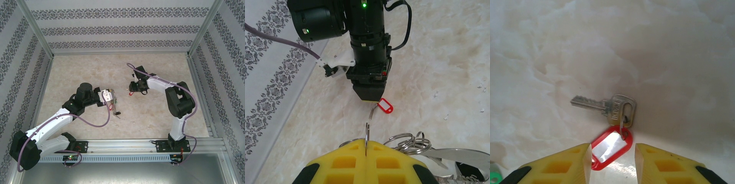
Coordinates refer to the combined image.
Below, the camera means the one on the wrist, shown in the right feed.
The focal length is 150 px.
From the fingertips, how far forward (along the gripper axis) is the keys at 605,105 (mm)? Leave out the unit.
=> 34
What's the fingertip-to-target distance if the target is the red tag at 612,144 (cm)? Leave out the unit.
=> 2.5
